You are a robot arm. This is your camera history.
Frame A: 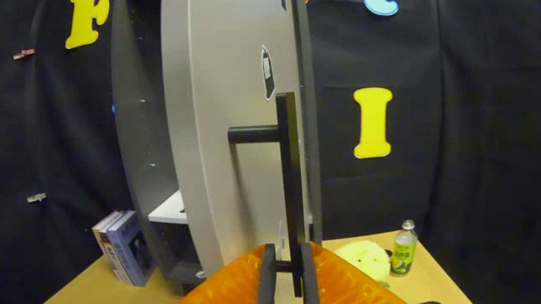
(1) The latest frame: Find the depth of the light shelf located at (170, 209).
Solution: 60.4 cm
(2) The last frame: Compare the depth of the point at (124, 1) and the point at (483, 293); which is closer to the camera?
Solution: the point at (124, 1)
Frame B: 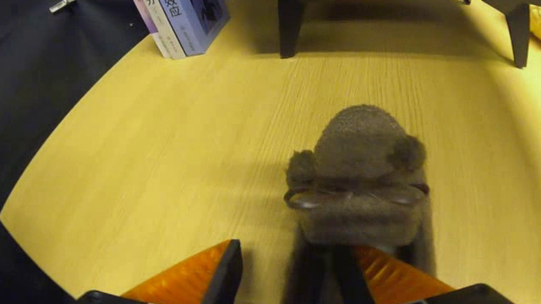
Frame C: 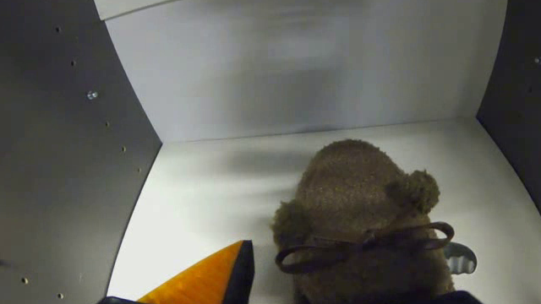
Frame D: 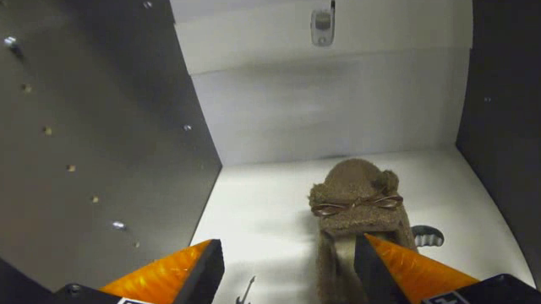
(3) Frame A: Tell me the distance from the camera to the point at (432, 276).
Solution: 59.5 cm
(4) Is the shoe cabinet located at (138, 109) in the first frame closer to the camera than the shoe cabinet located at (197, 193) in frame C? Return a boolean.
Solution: false
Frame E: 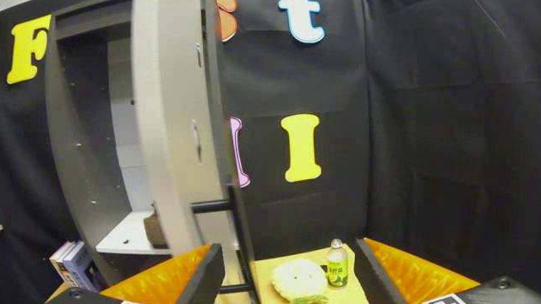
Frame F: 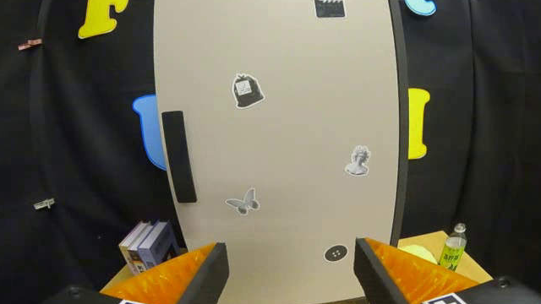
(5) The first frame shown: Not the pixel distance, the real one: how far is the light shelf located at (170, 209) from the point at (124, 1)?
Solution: 54.0 cm
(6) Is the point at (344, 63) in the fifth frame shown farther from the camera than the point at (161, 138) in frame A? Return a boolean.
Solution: true
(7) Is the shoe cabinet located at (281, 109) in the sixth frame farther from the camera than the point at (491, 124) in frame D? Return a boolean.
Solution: true
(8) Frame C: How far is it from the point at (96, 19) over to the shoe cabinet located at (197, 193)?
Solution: 19.2 cm
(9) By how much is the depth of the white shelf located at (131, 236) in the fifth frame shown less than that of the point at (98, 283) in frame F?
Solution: 35.0 cm
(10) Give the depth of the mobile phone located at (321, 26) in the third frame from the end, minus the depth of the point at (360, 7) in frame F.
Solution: -8.2 cm
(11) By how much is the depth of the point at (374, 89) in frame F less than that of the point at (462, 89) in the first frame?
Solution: 43.9 cm
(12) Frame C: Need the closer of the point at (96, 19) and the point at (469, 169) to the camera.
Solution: the point at (96, 19)
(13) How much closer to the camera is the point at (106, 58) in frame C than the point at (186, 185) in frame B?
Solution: 8.4 cm
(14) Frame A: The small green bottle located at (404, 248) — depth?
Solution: 60.8 cm
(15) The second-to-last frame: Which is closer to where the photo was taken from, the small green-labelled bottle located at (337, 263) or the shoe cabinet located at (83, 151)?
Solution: the shoe cabinet
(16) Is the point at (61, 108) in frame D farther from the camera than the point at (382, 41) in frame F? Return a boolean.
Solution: false
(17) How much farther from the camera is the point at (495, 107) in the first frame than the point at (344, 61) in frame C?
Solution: 47.3 cm
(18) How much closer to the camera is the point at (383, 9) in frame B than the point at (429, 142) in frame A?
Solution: 56.7 cm
